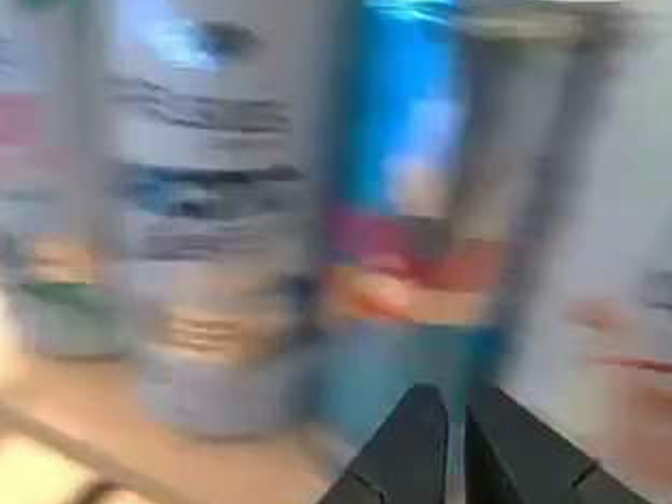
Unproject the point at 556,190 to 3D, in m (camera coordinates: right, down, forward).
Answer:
(0.042, -0.012, 0.131)

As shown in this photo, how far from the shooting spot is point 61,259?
0.658 ft

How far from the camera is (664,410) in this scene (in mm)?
122

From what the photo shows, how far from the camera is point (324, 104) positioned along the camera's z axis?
0.490 ft

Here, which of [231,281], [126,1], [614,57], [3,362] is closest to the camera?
[614,57]

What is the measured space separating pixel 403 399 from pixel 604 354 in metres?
0.049

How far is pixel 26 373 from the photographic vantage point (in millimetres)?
219

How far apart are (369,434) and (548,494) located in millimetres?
110

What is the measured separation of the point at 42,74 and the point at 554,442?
14.6 centimetres

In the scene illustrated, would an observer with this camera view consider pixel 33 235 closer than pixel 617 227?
No

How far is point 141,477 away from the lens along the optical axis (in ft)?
0.636

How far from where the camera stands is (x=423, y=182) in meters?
0.136

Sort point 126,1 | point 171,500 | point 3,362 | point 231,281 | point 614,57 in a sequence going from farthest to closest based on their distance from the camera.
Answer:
point 3,362 → point 171,500 → point 231,281 → point 126,1 → point 614,57

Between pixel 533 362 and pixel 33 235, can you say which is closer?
pixel 533 362

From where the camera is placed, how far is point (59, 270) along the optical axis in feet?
0.665

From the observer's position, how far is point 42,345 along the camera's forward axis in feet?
0.725

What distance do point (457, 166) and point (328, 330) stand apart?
0.061 meters

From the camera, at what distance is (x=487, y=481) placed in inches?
3.11

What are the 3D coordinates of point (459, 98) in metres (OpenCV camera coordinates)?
(0.022, -0.027, 0.125)

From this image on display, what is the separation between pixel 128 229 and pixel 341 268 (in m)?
0.053

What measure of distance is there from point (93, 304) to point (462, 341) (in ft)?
0.374

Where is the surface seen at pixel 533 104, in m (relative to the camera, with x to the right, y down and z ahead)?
(0.035, -0.026, 0.125)
